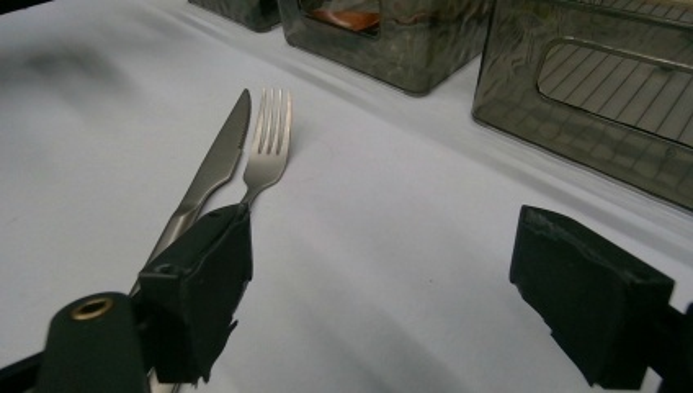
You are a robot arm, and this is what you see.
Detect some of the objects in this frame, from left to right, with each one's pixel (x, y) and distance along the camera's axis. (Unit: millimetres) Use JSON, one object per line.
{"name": "silver table knife", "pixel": [224, 154], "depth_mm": 213}
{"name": "silver fork", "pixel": [267, 162], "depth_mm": 206}
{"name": "transparent gray plastic bin", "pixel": [412, 46], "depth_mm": 220}
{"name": "transparent gray plastic bin", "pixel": [603, 85], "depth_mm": 234}

